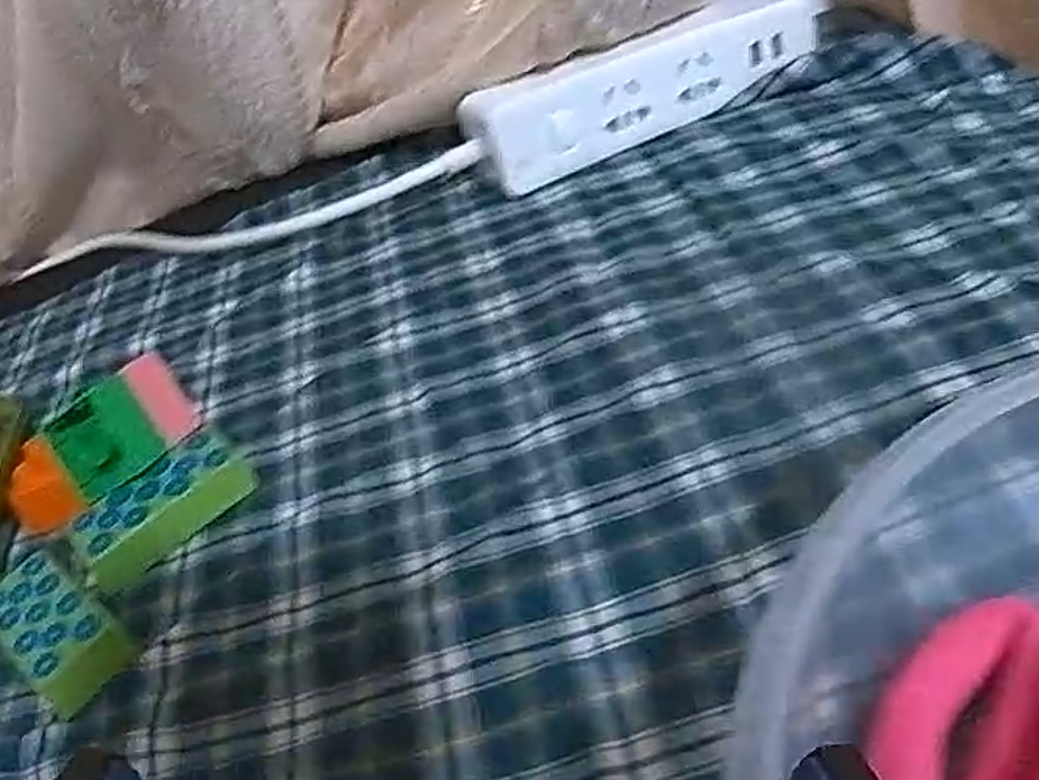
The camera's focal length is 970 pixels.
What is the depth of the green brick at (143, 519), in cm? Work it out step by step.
Real size ~ 6.0 cm
Edge pixels: (82, 566), (234, 451)
Apparent size = sqrt((234 - 82)**2 + (566 - 451)**2) = 191 px
Depth = focal length * real size / apparent size = 970 * 6.0 / 191 = 30.5 cm
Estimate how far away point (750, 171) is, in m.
0.370
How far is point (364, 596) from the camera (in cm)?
25.4
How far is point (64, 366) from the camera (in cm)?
42.0
